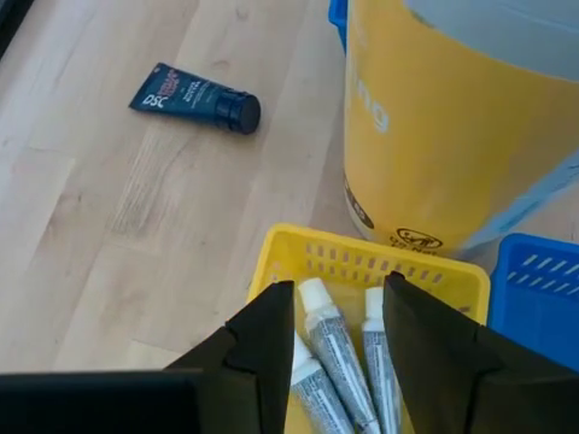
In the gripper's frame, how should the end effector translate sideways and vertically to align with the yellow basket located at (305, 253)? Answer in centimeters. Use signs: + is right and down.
(-0.7, 3.6)

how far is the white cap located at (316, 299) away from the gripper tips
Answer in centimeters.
11.9

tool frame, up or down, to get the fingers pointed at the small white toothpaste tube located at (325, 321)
down

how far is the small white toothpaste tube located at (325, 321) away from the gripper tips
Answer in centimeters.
11.5

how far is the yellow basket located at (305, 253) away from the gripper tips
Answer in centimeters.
10.9

